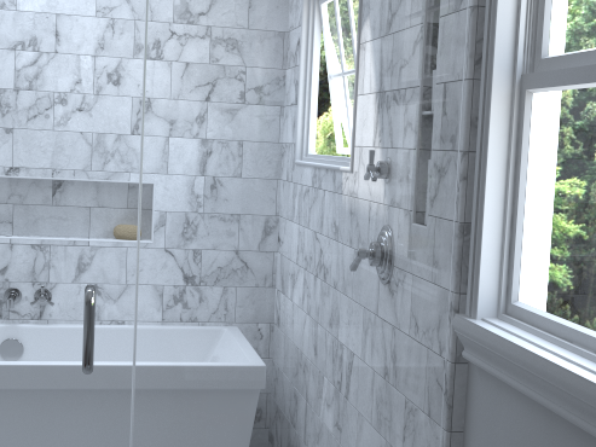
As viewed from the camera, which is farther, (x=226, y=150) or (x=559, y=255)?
(x=559, y=255)

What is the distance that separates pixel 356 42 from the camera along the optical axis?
21.9ft

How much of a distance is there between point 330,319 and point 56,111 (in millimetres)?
2169

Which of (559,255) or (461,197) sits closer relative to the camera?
(461,197)

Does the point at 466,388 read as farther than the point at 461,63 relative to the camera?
No

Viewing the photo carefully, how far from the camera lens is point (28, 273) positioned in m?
6.15

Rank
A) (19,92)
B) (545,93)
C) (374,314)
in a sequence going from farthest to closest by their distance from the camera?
(19,92), (374,314), (545,93)

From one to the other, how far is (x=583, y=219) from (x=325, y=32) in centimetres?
663

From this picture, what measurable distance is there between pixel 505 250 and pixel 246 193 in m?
4.54

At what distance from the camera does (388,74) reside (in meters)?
5.98

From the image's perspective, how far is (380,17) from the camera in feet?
20.4

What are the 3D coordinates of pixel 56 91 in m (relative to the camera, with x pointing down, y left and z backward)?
(-0.80, 1.46, -6.60)

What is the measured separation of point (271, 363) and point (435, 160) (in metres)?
1.79

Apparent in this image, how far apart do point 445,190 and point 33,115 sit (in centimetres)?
262

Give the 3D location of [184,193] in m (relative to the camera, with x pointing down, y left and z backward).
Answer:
(-0.18, 0.69, -6.62)

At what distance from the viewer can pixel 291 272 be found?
252 inches

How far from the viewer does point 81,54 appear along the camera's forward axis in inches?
265

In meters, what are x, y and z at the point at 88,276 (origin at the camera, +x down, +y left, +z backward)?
(0.30, 1.20, -6.25)

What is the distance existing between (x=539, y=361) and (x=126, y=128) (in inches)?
197

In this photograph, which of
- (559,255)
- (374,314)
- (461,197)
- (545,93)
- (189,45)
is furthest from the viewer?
(559,255)

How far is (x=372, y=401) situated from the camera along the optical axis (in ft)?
17.1

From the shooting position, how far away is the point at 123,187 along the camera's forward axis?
6.60 m

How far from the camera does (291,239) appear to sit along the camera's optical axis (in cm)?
651
